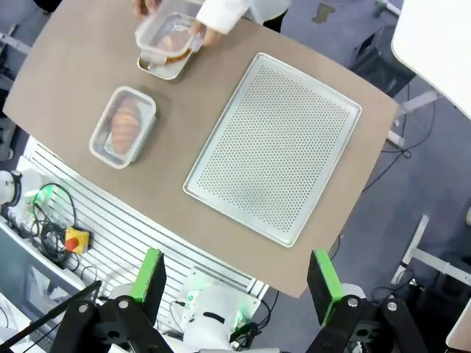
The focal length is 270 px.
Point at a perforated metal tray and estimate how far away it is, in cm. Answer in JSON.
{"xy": [263, 167], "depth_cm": 64.6}
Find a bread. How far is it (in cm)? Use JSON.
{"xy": [126, 119], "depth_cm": 62.8}
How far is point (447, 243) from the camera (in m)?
1.456
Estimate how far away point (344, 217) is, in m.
0.636
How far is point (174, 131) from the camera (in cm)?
65.8
